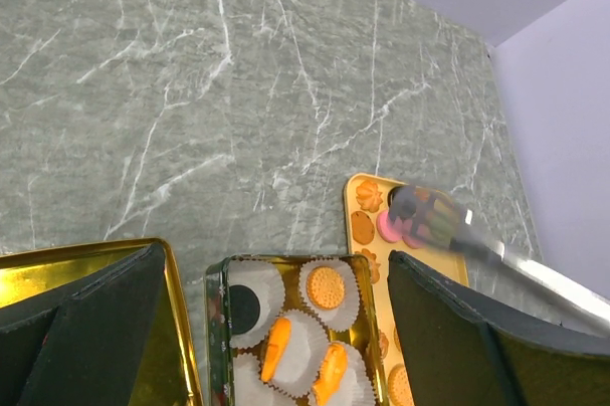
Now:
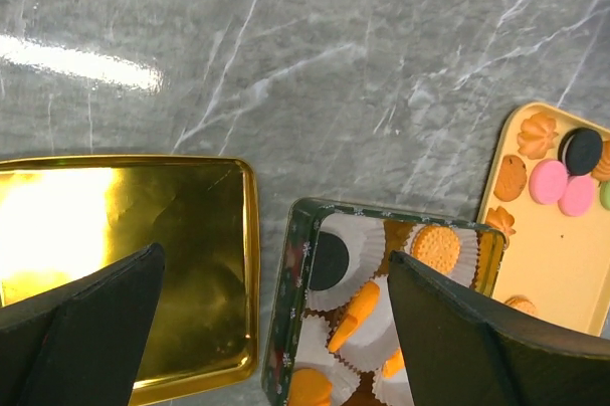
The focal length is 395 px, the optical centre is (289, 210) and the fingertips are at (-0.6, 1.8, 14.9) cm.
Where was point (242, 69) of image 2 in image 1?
[148, 179]
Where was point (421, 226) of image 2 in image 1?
[308, 272]
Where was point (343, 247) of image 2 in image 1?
[252, 294]
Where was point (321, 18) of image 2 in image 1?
[197, 141]
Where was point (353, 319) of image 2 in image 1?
[275, 346]
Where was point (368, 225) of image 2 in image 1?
[268, 276]
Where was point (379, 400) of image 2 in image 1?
out of view
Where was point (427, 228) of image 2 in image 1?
[313, 271]
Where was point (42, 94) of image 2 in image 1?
out of view
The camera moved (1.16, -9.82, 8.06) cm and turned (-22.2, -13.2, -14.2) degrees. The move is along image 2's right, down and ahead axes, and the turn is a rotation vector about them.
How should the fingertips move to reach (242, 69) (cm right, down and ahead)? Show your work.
In image 1: (148, 179)
Lens distortion: small
Corrected for the turn = (148, 179) rotated by (22.2, 13.2, 14.2) degrees = (266, -8)
Disparity in y = -8 - 69 = -77 px
Pixels from centre = -8 - 210 = -218 px
Depth = (focal length * move down - pixels from centre * move ahead) / disparity = (395 * (-9.82) - (-218) * 8.06) / (-77) = (-3878.9 - (-1757.08)) / (-77) = -2121.82 / (-77) = 27.6 cm
Right of the camera = (x - centre x) * depth / focal length = (242 - 289) * 27.6 / 395 = -3.3 cm
Down from the camera = (y - centre y) * depth / focal length = (69 - 210) * 27.6 / 395 = -9.9 cm
From the fingertips = (right, down, depth) - fingertips = (-3.3, -9.9, 27.6) - (-0.6, 1.8, 14.9) = (-2.7, -11.7, 12.7) cm
Between the fingers? no
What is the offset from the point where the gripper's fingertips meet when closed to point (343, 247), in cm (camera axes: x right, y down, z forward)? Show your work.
In image 1: (252, 294)
Lens distortion: small
Corrected for the turn = (252, 294) rotated by (22.2, 13.2, 14.2) degrees = (343, 140)
Disparity in y = 140 - 247 = -107 px
Pixels from centre = 140 - 210 = -70 px
Depth = (focal length * move down - pixels from centre * move ahead) / disparity = (395 * (-9.82) - (-70) * 8.06) / (-107) = (-3878.9 - (-564.2)) / (-107) = -3314.7 / (-107) = 31.0 cm
Right of the camera = (x - centre x) * depth / focal length = (343 - 289) * 31.0 / 395 = 4.2 cm
Down from the camera = (y - centre y) * depth / focal length = (247 - 210) * 31.0 / 395 = 2.9 cm
From the fingertips = (right, down, depth) - fingertips = (4.2, 2.9, 31.0) - (-0.6, 1.8, 14.9) = (4.8, 1.1, 16.1) cm
Between the fingers? no
